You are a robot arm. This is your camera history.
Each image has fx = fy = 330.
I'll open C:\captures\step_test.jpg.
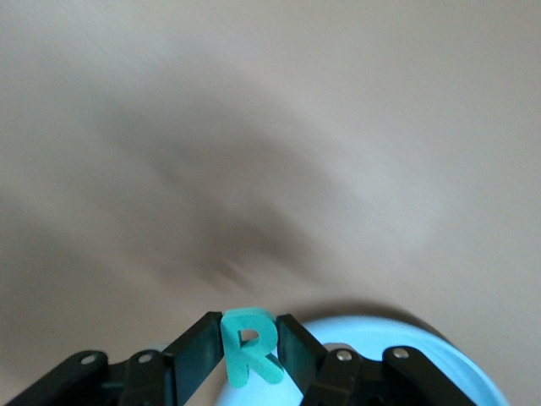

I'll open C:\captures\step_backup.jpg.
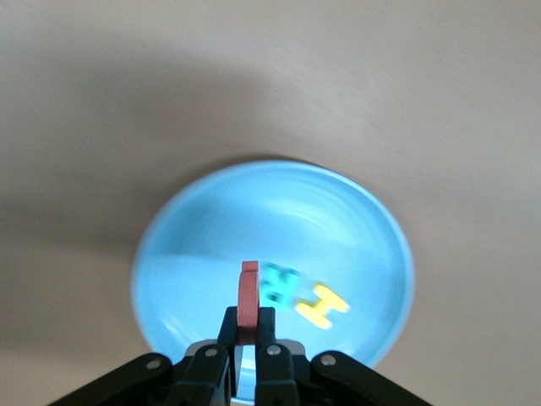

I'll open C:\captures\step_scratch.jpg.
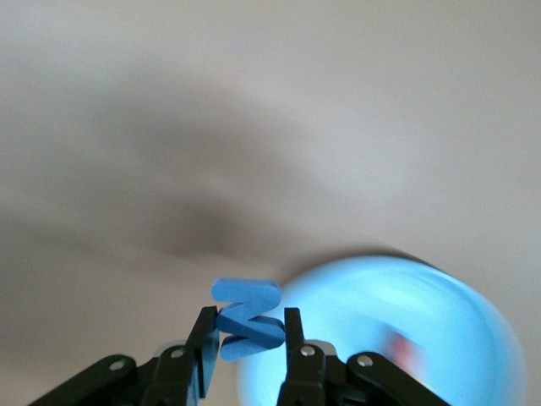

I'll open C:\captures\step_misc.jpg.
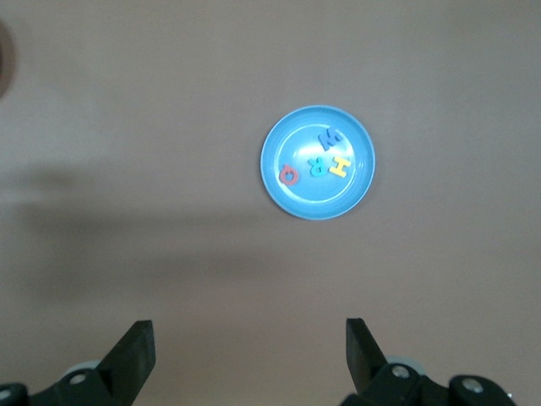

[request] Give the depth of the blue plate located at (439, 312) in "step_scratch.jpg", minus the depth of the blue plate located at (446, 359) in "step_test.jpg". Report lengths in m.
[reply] 0.039 meters
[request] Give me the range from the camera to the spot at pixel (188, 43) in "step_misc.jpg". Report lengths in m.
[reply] 0.572 meters
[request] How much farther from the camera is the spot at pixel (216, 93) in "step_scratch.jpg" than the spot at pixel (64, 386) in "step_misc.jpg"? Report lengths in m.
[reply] 0.127 meters
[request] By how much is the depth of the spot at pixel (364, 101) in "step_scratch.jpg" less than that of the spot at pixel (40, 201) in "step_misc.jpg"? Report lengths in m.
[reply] 0.382 meters
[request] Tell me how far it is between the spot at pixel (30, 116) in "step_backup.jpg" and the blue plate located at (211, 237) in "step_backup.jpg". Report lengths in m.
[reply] 0.140 meters
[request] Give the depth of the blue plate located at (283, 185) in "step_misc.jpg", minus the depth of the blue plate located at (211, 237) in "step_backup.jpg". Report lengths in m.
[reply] 0.351 meters
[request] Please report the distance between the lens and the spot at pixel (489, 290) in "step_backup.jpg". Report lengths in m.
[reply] 0.270 meters
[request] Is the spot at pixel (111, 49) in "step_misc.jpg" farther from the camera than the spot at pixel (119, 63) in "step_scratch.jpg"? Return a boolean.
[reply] True
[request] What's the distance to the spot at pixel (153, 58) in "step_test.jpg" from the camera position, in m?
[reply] 0.210 meters
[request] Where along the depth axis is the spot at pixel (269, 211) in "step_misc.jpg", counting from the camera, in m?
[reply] 0.598 meters
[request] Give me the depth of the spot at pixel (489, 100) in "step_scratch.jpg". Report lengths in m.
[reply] 0.227 meters
